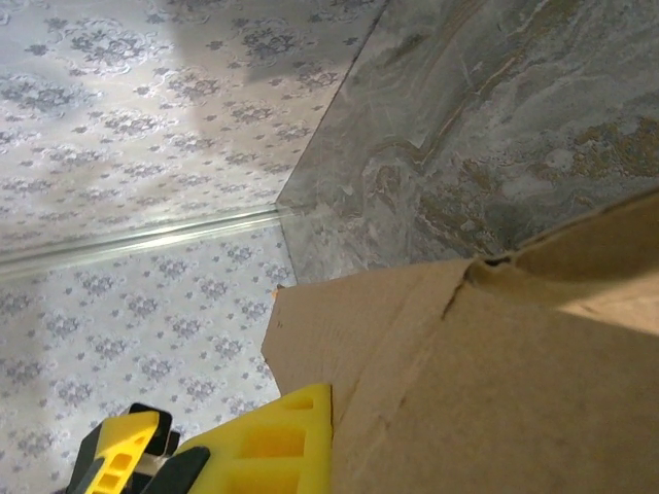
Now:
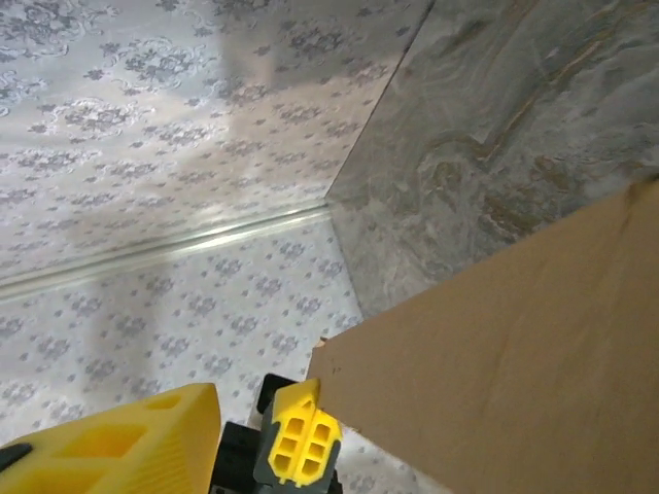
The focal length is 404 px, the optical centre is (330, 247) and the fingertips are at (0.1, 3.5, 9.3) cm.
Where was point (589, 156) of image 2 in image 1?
[506, 159]
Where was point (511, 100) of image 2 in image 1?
[443, 108]
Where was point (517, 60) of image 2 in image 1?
[449, 72]
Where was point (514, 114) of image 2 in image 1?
[446, 121]
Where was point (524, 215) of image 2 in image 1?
[453, 214]
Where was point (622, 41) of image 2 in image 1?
[531, 59]
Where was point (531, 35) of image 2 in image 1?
[460, 50]
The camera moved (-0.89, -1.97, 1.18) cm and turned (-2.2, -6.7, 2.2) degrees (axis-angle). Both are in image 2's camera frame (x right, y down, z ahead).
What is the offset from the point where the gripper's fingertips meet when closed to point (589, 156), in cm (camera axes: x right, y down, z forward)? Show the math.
In image 1: (506, 159)
Lens distortion: small
With the camera's turn undone = (506, 159) rotated by (2.2, 6.7, -2.2) degrees = (563, 129)
Parallax in y = 129 − 156 = -27 px
Pixels from centre = 129 − 247 = -118 px
Depth = (focal length × move down − pixels from centre × move ahead) / parallax = (404 × (-1.97) − (-118) × 1.18) / (-27) = (-795.88 − (-139.24)) / (-27) = -656.64 / (-27) = 24.3 cm
Right of the camera ≈ 15.8 cm
Down from the camera ≈ -5.5 cm
Offset = (right, down, depth) − fingertips = (15.8, -5.5, 24.3) − (0.1, 3.5, 9.3) = (15.7, -9.0, 15.0) cm
If I closed now, would that point be between the fingertips? no
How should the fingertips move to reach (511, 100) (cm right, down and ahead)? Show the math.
In image 1: (443, 108)
Lens distortion: small
With the camera's turn undone = (443, 108) rotated by (2.2, 6.7, -2.2) degrees = (492, 79)
Parallax in y = 79 − 100 = -21 px
Pixels from centre = 79 − 247 = -168 px
Depth = (focal length × move down − pixels from centre × move ahead) / parallax = (404 × (-1.97) − (-168) × 1.18) / (-21) = (-795.88 − (-198.24)) / (-21) = -597.64 / (-21) = 28.5 cm
Right of the camera ≈ 12.9 cm
Down from the camera ≈ -10.5 cm
Offset = (right, down, depth) − fingertips = (12.9, -10.5, 28.5) − (0.1, 3.5, 9.3) = (12.8, -14.0, 19.2) cm
If I closed now, would that point be between the fingertips? no
